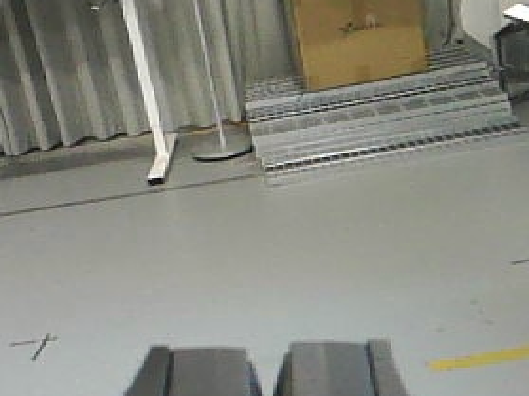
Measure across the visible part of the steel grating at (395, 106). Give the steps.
Physical size ~ 94.4 cm
Edge pixels: (253, 136), (496, 86)
Apparent size = sqrt((496 - 253)**2 + (136 - 86)**2) = 248 px
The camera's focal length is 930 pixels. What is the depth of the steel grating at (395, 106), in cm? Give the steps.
Depth = focal length * physical size / apparent size = 930 * 94.4 / 248 = 354.0 cm
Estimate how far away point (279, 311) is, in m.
2.347
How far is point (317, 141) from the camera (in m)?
3.469
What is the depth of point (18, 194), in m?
3.759
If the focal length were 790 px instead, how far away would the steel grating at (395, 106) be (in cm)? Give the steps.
Depth = focal length * physical size / apparent size = 790 * 94.4 / 248 = 300.7 cm
